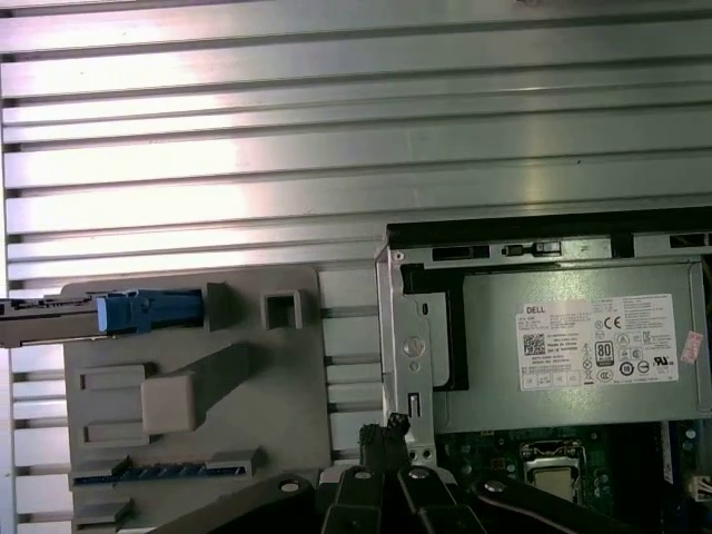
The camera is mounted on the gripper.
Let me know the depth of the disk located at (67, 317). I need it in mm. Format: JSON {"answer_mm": 219}
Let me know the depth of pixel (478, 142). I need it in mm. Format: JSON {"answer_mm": 374}
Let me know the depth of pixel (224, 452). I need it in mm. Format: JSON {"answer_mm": 362}
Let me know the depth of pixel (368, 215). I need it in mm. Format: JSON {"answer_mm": 373}
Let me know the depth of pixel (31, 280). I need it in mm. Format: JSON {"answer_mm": 377}
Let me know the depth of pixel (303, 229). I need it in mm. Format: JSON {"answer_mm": 374}
